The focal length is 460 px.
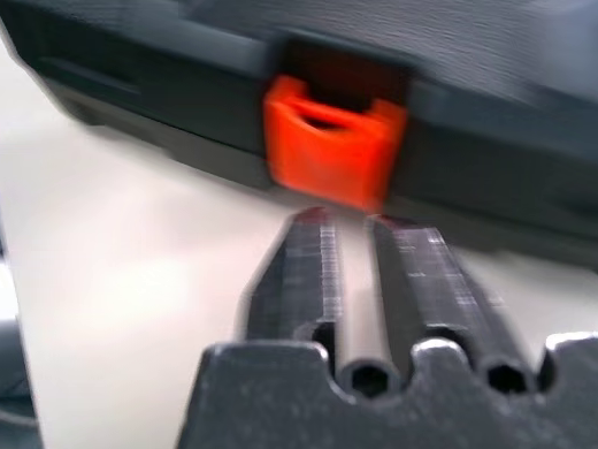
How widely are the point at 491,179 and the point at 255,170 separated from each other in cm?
6.7

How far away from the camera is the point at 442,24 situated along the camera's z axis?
0.102 metres

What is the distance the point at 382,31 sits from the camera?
102mm

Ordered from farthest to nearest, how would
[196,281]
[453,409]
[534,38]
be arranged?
[196,281], [534,38], [453,409]

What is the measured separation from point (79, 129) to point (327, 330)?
0.151 m

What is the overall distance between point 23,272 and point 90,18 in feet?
0.269

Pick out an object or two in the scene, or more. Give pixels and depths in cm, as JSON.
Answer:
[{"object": "latch", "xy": [332, 151], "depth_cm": 10.8}]

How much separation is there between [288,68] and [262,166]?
32 millimetres

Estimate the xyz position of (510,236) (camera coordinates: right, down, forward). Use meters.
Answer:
(0.055, 0.003, 0.116)

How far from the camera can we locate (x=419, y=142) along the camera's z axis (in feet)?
0.332

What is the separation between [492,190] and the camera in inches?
4.14

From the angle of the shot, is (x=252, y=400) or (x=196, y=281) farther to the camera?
(x=196, y=281)

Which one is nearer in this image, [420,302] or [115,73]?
[420,302]

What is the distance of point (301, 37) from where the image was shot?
104 millimetres

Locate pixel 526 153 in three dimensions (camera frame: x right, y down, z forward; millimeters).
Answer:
(49, -15, 95)

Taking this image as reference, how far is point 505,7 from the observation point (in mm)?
104

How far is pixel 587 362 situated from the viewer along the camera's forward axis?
0.054 meters

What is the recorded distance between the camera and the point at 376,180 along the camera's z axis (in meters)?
0.114
